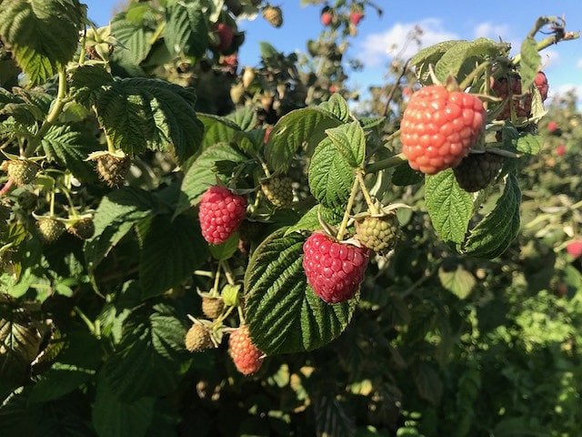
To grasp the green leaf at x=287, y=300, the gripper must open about 3.6 cm.
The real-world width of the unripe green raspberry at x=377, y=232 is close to 1.3 cm.
